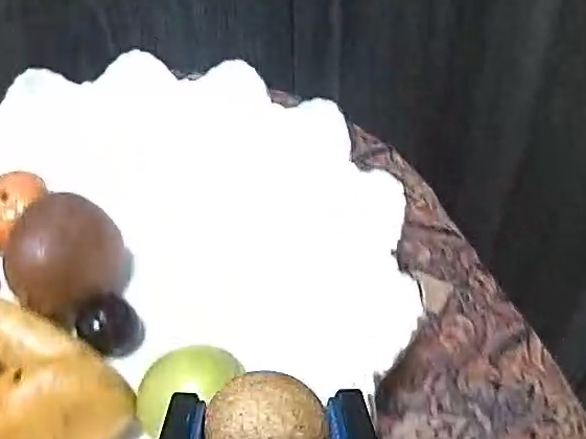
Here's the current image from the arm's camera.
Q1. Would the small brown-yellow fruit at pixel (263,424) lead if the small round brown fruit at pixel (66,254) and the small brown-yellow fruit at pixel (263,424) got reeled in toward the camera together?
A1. Yes.

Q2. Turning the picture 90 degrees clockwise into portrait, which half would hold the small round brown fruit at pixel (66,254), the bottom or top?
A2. Top.

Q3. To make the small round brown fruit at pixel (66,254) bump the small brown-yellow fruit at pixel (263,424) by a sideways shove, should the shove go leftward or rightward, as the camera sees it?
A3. Rightward.

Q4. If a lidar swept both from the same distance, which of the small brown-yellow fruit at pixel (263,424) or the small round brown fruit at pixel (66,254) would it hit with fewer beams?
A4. The small brown-yellow fruit.

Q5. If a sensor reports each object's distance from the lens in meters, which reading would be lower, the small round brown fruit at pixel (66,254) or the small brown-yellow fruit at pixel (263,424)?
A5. The small brown-yellow fruit.

